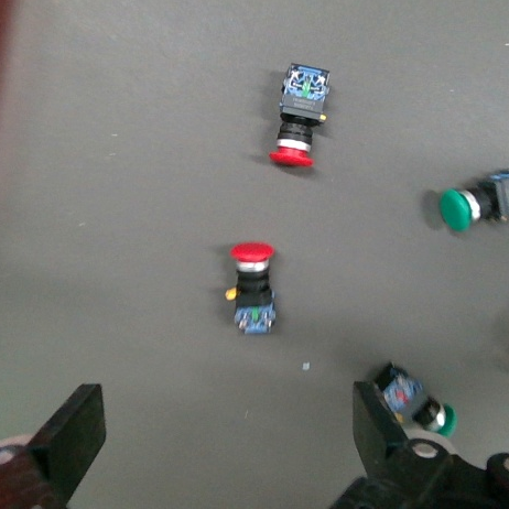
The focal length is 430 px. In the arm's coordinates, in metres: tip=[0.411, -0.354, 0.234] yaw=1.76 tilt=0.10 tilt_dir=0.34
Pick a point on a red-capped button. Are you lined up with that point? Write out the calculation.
Red-capped button: pixel (247, 252)
Spot straight below the gripper: (241, 275)
Gap right in the image ≈ 0.006 m
Gap up in the image ≈ 0.019 m
Image right, in the arm's axes = (cos(yaw), sin(yaw)) = (cos(1.76), sin(1.76)) = (-0.188, 0.982)
Image up, in the arm's axes = (-sin(yaw), cos(yaw)) = (-0.982, -0.188)
Move = gap right × image right + gap up × image up = 0.006 × (-0.188, 0.982) + 0.019 × (-0.982, -0.188) = (-0.020, 0.002) m
New position = tip + move = (0.411, -0.354) + (-0.020, 0.002) = (0.391, -0.352) m
Length of the move = √((-0.020)² + 0.002²) = 0.02010 m
Lined up (within 0.02 m)? 0.02010 ≥ 0.02, so no
